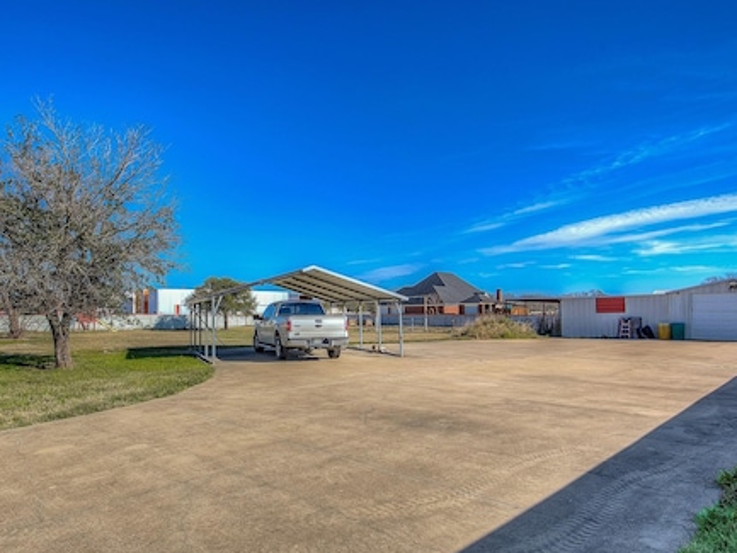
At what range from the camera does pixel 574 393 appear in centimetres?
955

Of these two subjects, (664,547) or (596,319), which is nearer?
(664,547)

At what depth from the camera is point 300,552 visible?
3.10 m

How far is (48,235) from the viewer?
1145cm

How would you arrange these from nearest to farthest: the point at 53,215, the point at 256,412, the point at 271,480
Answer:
the point at 271,480, the point at 256,412, the point at 53,215

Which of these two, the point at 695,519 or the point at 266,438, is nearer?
the point at 695,519

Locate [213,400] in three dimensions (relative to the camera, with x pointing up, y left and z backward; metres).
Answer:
(-2.14, 2.67, -8.48)

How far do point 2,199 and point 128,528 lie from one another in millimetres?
11446

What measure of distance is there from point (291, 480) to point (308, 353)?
13.1 meters

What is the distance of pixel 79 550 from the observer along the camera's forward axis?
9.88 feet

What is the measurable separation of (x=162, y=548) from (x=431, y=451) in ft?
10.1

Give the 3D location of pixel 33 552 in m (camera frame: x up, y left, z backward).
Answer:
(-1.76, 2.14, -2.96)

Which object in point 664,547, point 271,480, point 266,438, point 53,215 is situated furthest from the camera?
point 53,215

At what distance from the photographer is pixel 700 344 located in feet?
78.7

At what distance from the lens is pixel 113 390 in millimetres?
9484

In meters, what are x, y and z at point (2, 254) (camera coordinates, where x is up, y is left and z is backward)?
(0.52, 8.62, -11.14)

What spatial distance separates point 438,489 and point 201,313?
18525mm

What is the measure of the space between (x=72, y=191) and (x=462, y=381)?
403 inches

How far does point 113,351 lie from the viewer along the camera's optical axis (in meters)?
20.1

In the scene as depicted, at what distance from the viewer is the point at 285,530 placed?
11.2ft

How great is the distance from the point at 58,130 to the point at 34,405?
7503 mm

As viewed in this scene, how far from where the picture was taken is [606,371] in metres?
13.2

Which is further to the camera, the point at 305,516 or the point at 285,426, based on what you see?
the point at 285,426
